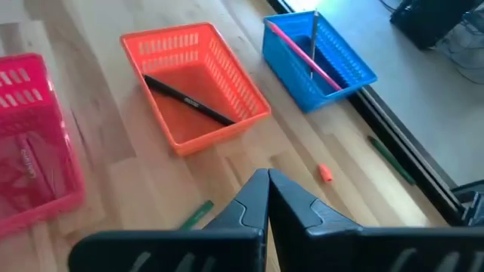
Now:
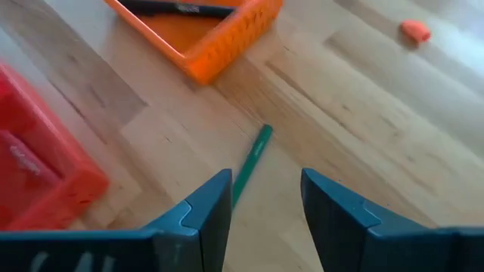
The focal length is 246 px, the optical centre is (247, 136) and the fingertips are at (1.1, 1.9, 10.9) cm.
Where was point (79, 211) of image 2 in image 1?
[51, 217]
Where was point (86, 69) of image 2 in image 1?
[103, 114]
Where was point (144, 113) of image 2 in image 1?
[130, 161]
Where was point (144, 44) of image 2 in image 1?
[149, 113]
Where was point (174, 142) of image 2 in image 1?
[142, 189]
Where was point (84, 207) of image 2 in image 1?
[56, 215]
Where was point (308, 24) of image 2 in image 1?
[264, 142]
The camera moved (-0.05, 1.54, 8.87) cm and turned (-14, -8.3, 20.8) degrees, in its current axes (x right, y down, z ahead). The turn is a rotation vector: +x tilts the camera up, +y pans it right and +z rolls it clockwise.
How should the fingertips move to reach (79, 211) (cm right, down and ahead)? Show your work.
In image 1: (51, 217)
Lens distortion: small
Without the rotation = (51, 217) rotated by (14, 8.3, -20.8) degrees = (138, 199)
Parallax in x = 138 - 79 = 59 px
Pixels from centre = 138 - 247 = -109 px
Depth = (focal length · move right - pixels from centre · move ahead) / parallax = (246 · (-0.05) - (-109) · 8.87) / 59 = (-12.3 - (-966.83)) / 59 = 954.53 / 59 = 16.2 cm
Right of the camera = (x - centre x) · depth / focal length = (79 - 247) · 16.2 / 246 = -11.1 cm
Down from the camera = (y - centre y) · depth / focal length = (211 - 136) · 16.2 / 246 = 4.9 cm
Offset = (right, down, depth) - fingertips = (-11.1, 4.9, 16.2) - (1.1, 1.9, 10.9) = (-12.2, 3.0, 5.3) cm
Between the fingers? no
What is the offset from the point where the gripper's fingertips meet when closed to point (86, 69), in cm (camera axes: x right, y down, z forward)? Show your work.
In image 1: (103, 114)
Lens distortion: small
Without the rotation = (103, 114) rotated by (14, 8.3, -20.8) degrees = (135, 101)
Parallax in x = 135 - 86 = 49 px
Pixels from centre = 135 - 247 = -112 px
Depth = (focal length · move right - pixels from centre · move ahead) / parallax = (246 · (-0.05) - (-112) · 8.87) / 49 = (-12.3 - (-993.44)) / 49 = 981.14 / 49 = 20.0 cm
Right of the camera ≈ -13.3 cm
Down from the camera ≈ -5.5 cm
Offset = (right, down, depth) - fingertips = (-13.3, -5.5, 20.0) - (1.1, 1.9, 10.9) = (-14.4, -7.4, 9.1) cm
Between the fingers? no
